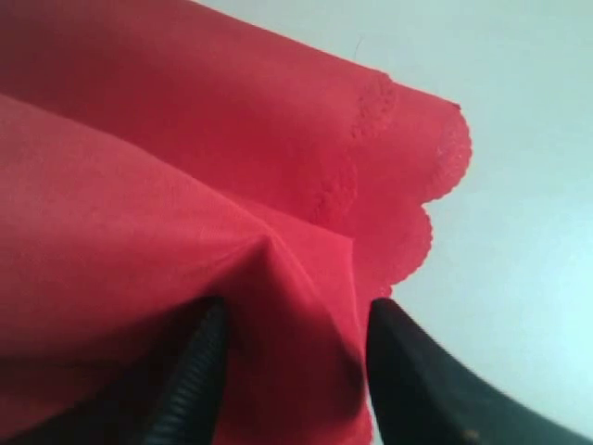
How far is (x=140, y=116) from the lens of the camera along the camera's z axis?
5.07 inches

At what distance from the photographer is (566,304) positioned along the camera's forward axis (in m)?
0.176

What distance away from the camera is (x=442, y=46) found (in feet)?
0.576

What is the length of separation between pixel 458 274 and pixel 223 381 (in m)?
0.095

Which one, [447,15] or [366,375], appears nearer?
[366,375]

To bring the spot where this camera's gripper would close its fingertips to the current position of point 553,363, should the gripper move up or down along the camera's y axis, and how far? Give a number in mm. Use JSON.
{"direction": "down", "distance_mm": 26}

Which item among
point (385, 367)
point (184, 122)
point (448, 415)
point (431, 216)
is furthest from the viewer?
point (431, 216)

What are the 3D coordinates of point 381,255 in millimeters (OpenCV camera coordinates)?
(30, 17, 155)

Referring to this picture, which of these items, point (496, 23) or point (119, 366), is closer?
point (119, 366)

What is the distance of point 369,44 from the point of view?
168 mm

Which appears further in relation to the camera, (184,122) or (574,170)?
(574,170)

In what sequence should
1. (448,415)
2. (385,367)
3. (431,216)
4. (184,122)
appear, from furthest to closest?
1. (431,216)
2. (184,122)
3. (385,367)
4. (448,415)

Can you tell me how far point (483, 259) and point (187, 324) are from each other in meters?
0.117

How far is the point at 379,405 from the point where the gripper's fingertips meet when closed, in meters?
0.026

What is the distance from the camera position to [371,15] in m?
0.171

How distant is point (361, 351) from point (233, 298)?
3.8 centimetres

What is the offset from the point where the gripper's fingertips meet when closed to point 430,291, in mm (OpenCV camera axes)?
(47, -3, 44)

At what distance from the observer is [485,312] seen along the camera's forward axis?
0.169 m

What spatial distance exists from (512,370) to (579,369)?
28 mm

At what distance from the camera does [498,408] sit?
71mm

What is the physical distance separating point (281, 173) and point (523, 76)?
0.112 m

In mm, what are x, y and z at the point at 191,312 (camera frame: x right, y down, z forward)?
(-26, 28, 117)

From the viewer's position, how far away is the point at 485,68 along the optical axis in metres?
0.179

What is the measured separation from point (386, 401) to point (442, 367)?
0.022 m

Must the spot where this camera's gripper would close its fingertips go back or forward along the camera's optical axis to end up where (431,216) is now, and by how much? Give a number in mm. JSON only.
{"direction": "forward", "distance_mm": 44}

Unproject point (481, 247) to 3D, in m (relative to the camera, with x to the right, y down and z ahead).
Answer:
(0.069, 0.016, 0.171)

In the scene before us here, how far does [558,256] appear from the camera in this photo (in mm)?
178
